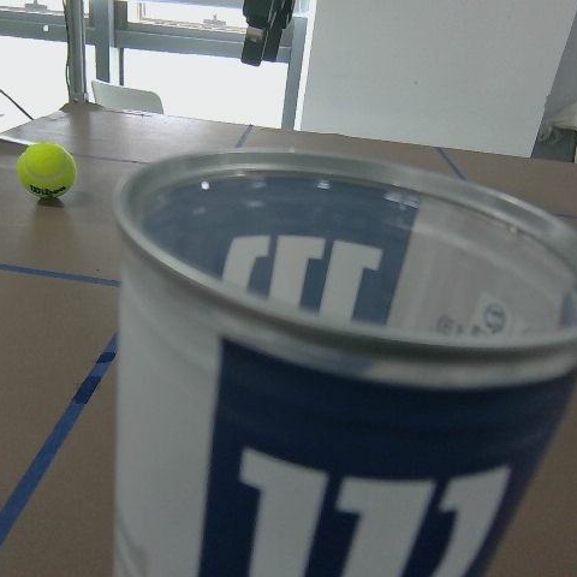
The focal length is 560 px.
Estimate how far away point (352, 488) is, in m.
0.127
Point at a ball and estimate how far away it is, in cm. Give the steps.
Location: (46, 162)
Edges: (26, 149), (66, 190)
Apparent size = √((66 - 26)² + (190 - 149)²) = 57 px
Real size ≈ 6.5 cm
Distance = focal length · real size / apparent size = 560 · 6.5 / 57 = 63.9 cm
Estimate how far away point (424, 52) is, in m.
2.141
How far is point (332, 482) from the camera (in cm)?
12.6
